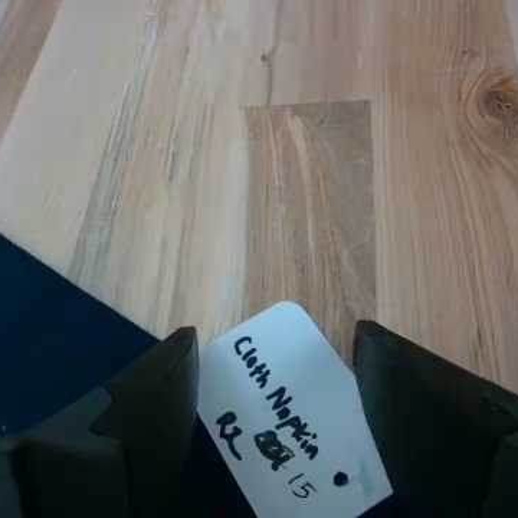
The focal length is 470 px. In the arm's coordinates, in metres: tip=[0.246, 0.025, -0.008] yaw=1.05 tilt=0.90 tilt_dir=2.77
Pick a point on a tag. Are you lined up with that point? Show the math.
Tag: at (287, 409)
Going straight down, the gripper lands at: (275, 349)
Error right in the image ≈ 0.003 m
Error up in the image ≈ -0.015 m
Image right, in the arm's axes = (cos(yaw), sin(yaw)) = (cos(1.05), sin(1.05)) = (0.498, 0.867)
Image up, in the arm's axes = (-sin(yaw), cos(yaw)) = (-0.867, 0.498)
Move = error right × image right + error up × image up = 0.003 × (0.498, 0.867) + (-0.015) × (-0.867, 0.498) = (0.014, -0.005) m
Target = tip + move = (0.246, 0.025) + (0.014, -0.005) = (0.260, 0.020) m
Distance to move = √(0.014² + (-0.005)²) = 0.015 m
Lined up (within 0.02 m)? 0.015 < 0.02, so yes
